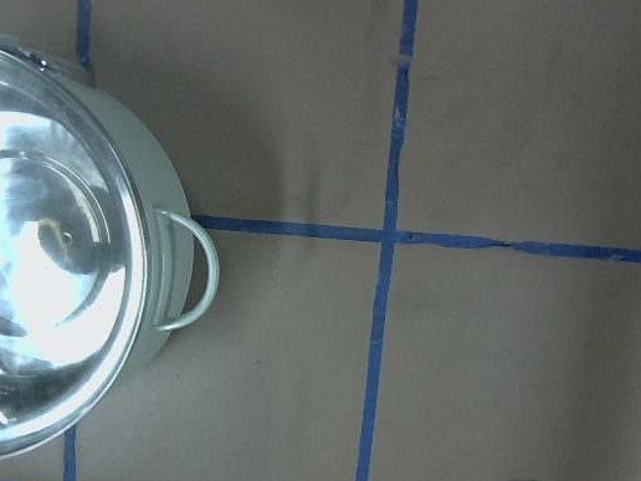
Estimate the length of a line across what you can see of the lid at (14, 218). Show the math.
True span: about 22.5 cm
Edges: (14, 56), (14, 450)
Span in pixels = 450 - 56 = 394 px
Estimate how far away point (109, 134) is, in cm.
32.4
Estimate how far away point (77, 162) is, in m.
0.381
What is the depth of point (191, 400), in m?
0.470
